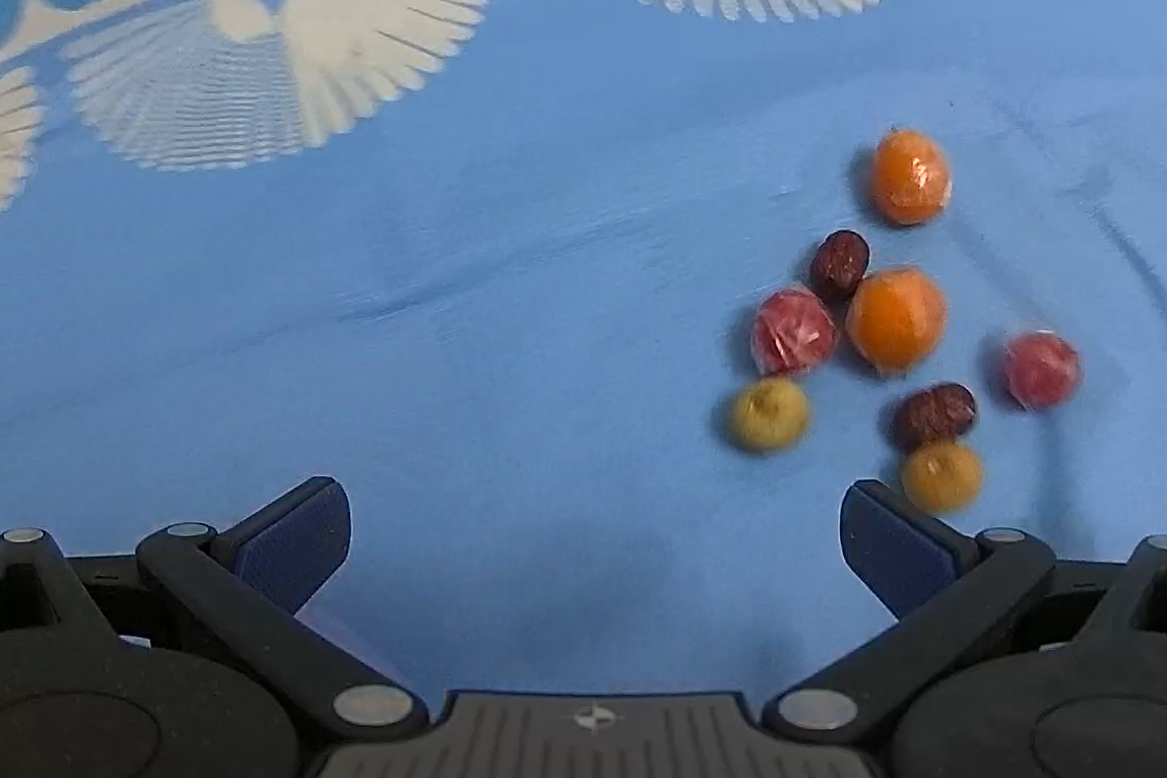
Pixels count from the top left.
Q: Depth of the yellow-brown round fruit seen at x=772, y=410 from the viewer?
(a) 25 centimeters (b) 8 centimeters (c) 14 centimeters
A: (a) 25 centimeters
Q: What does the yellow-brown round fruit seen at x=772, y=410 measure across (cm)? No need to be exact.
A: 3 centimeters
